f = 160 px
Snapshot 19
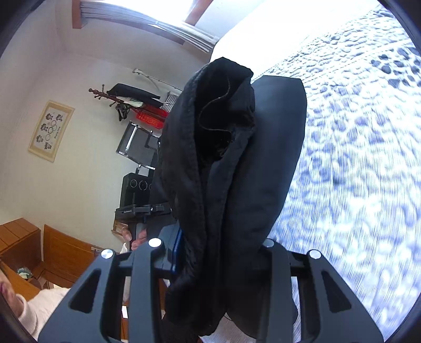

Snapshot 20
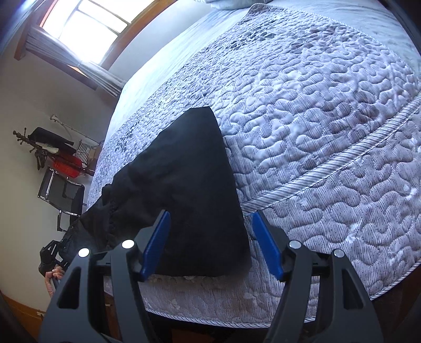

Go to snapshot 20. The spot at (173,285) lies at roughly 0.205 metres from the camera.
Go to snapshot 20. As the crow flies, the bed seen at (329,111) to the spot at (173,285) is 0.334 metres.
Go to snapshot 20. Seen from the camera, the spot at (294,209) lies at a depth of 0.154 metres.
